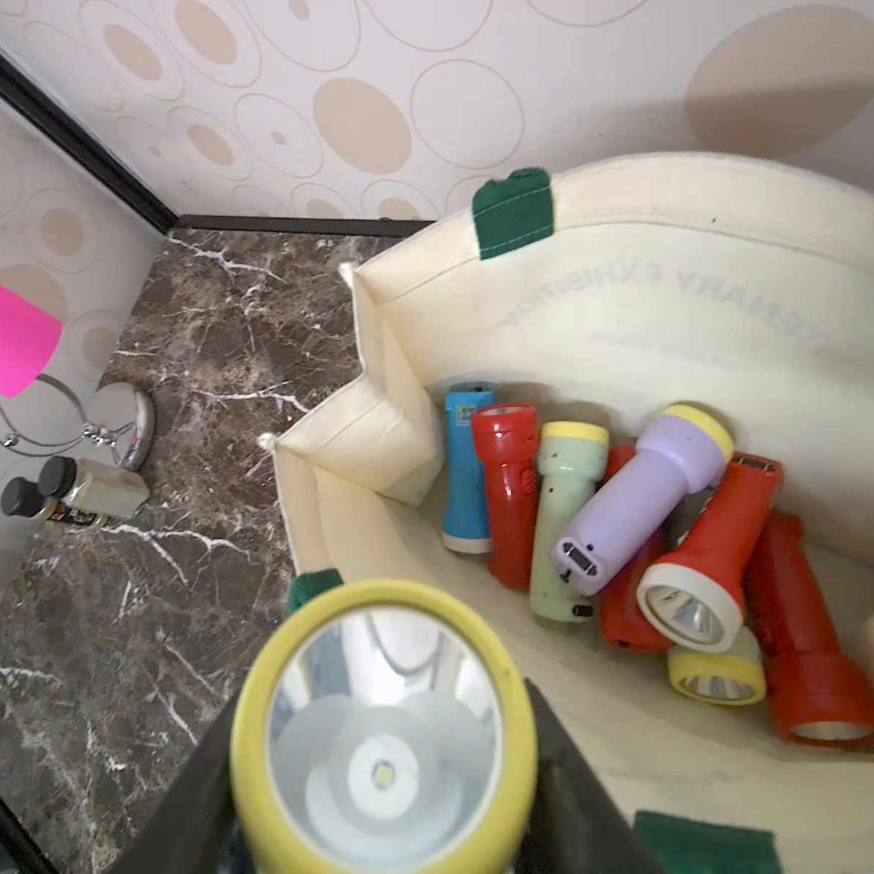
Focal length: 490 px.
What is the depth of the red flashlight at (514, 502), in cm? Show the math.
True span ≈ 12.6 cm
Edge pixels: (503, 405), (525, 590)
Span in the image = √((525 − 503)² + (590 − 405)²) = 186 px
Depth = focal length × true span ÷ span in the image = 490 × 12.6 ÷ 186 = 33.2 cm
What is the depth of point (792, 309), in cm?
21.8
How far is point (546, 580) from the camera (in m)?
0.32
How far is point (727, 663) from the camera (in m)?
0.26
